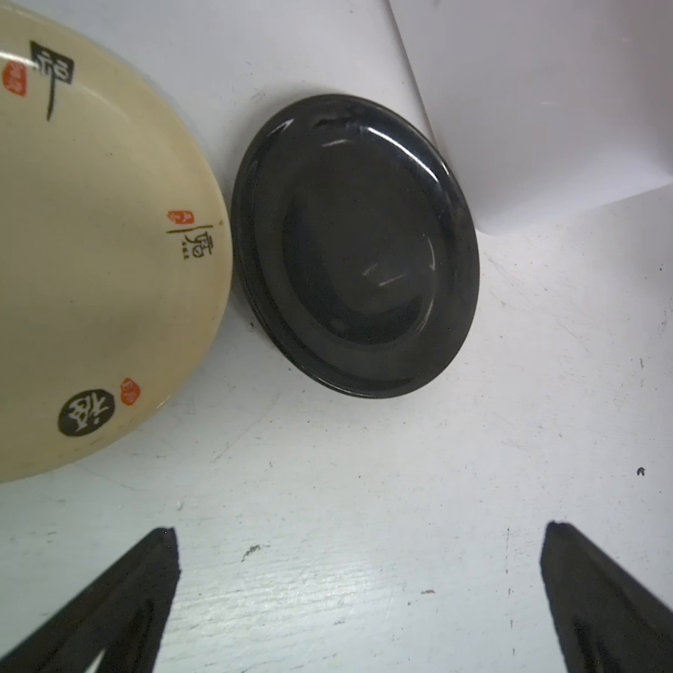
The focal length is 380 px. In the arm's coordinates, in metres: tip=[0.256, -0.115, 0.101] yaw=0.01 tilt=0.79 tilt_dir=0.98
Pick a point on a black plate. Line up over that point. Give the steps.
Black plate: pixel (358, 250)
Going straight down, the gripper lands at: (260, 481)
Gap right in the picture ≈ 0.047 m
Gap up in the picture ≈ 0.110 m
Picture right, in the arm's axes = (cos(yaw), sin(yaw)) = (cos(0.01), sin(0.01)) = (1.000, 0.010)
Picture up, in the arm's axes = (-sin(yaw), cos(yaw)) = (-0.010, 1.000)
Move = gap right × picture right + gap up × picture up = 0.047 × (1.000, 0.010) + 0.110 × (-0.010, 1.000) = (0.046, 0.110) m
New position = tip + move = (0.256, -0.115) + (0.046, 0.110) = (0.302, -0.005) m
Distance to move = √(0.046² + 0.110²) = 0.119 m
Lined up before moving (within 0.02 m)? 0.119 ≥ 0.02, so no
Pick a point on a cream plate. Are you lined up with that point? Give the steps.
Cream plate: pixel (7, 245)
Going straight down, the gripper lands at: (260, 481)
Gap right in the picture ≈ -0.095 m
Gap up in the picture ≈ 0.086 m
Picture right, in the arm's axes = (cos(yaw), sin(yaw)) = (cos(0.01), sin(0.01)) = (1.000, 0.010)
Picture up, in the arm's axes = (-sin(yaw), cos(yaw)) = (-0.010, 1.000)
Move = gap right × picture right + gap up × picture up = -0.095 × (1.000, 0.010) + 0.086 × (-0.010, 1.000) = (-0.096, 0.085) m
New position = tip + move = (0.256, -0.115) + (-0.096, 0.085) = (0.160, -0.030) m
Distance to move = √((-0.096)² + 0.085²) = 0.128 m
Lined up (within 0.02 m)? 0.128 ≥ 0.02, so no
